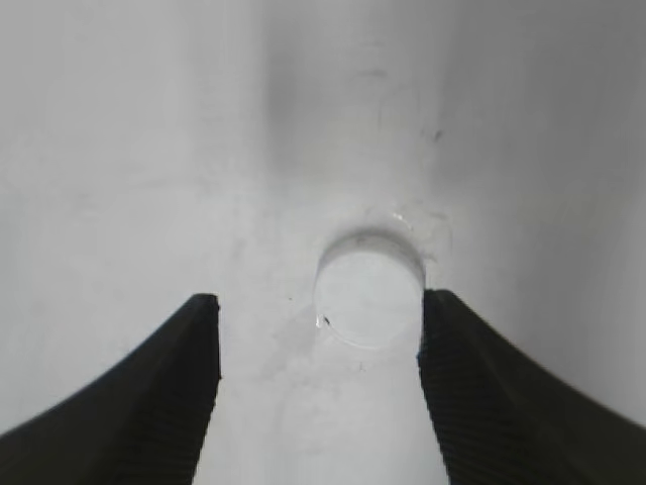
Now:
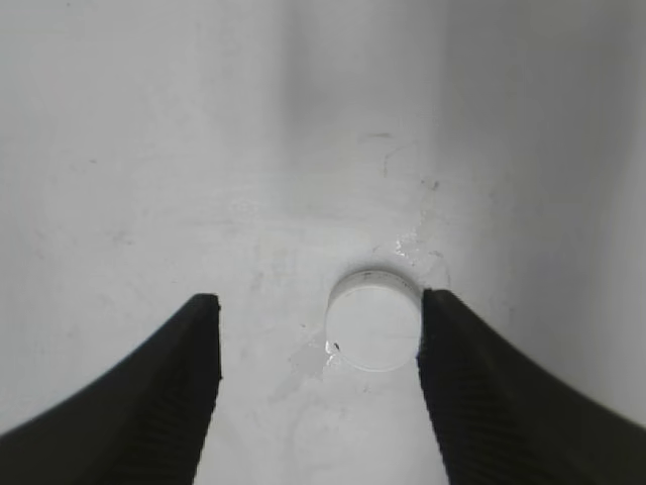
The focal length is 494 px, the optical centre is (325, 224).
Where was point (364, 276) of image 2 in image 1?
[357, 242]
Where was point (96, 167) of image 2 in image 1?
[49, 121]
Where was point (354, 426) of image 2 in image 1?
[347, 407]
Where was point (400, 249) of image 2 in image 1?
[397, 210]
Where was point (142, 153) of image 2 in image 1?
[101, 103]
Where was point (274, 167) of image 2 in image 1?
[251, 117]
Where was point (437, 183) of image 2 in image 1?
[440, 133]
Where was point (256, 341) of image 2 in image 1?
[238, 316]
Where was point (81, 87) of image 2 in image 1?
[27, 27]
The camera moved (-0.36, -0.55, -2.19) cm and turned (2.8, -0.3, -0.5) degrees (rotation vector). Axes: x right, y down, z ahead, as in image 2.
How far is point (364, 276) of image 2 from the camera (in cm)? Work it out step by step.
Same point in image 1: (357, 242)
Lens distortion: small
With the camera's turn undone = (357, 242) rotated by (-2.8, 0.3, 0.5) degrees = (359, 267)
Parallax in y = 267 − 276 = -9 px, too small to triangulate
Depth ≈ 18.5 cm
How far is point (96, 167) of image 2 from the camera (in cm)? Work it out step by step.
Same point in image 1: (49, 121)
Lens distortion: small
With the camera's turn undone = (49, 121) rotated by (-2.8, 0.3, 0.5) degrees = (56, 144)
Parallax in x = 56 − 96 = -40 px
Pixels from centre = 56 − 325 = -269 px
Depth = (focal length × move right − pixels from centre × move ahead) ÷ parallax = (494 × (-0.36) − (-269) × (-2.19)) ÷ (-40) = (-177.84 − 589.11) ÷ (-40) = -766.95 ÷ (-40) = 19.2 cm
